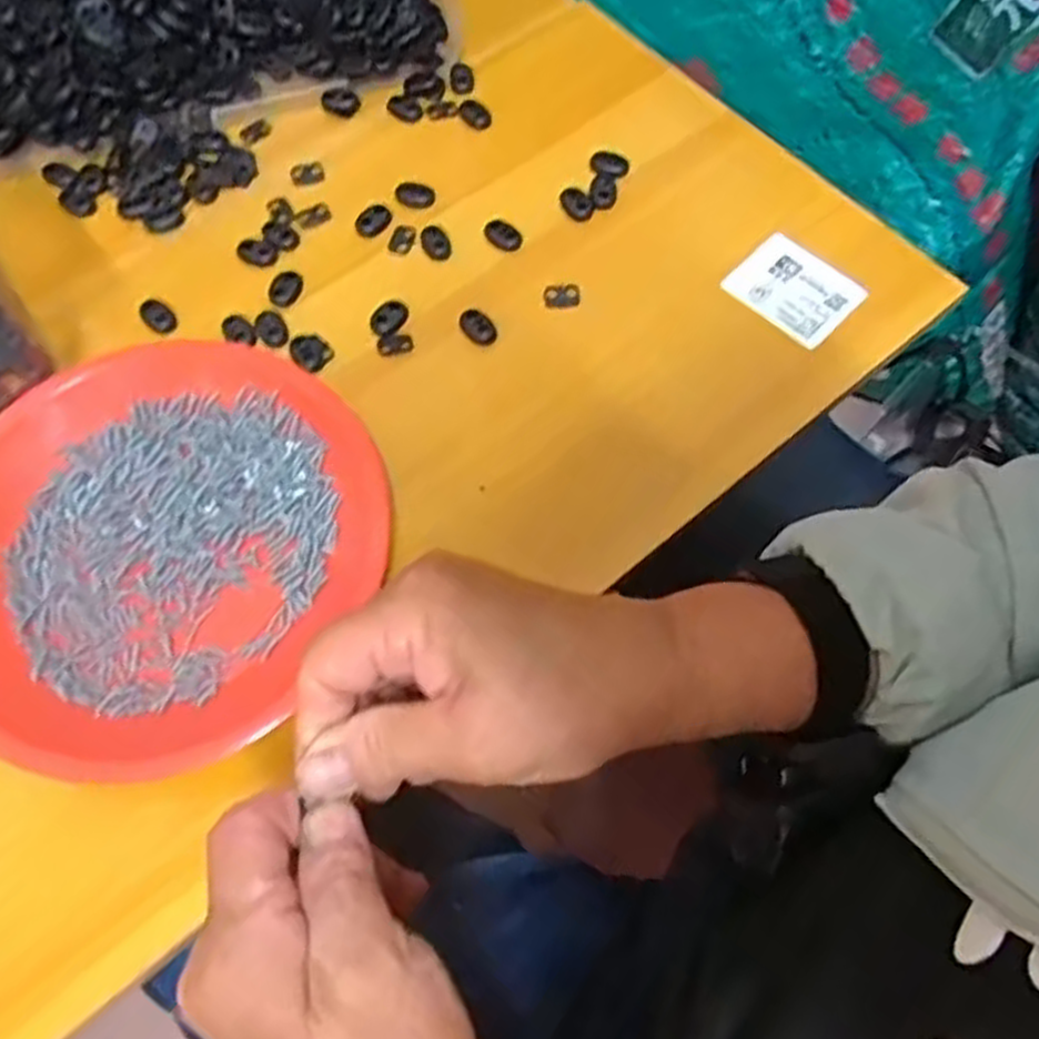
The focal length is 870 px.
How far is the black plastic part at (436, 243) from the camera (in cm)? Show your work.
Edge pixels: (435, 225), (435, 260)
Real size ≈ 1.9 cm
Size in pixels = 260 - 225 = 35 px
Distance from the camera = focal length × real size / size in pixels = 870 × 1.9 / 35 = 47.2 cm
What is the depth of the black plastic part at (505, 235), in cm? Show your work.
Edge pixels: (484, 236), (522, 236)
Real size ≈ 2.0 cm
Size in pixels = 522 - 484 = 38 px
Distance from the camera = focal length × real size / size in pixels = 870 × 2.0 / 38 = 45.8 cm
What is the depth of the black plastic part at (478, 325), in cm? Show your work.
Edge pixels: (462, 312), (493, 343)
Real size ≈ 2.2 cm
Size in pixels = √((493 - 462)² + (343 - 312)²) = 44 px
Distance from the camera = focal length × real size / size in pixels = 870 × 2.2 / 44 = 43.5 cm
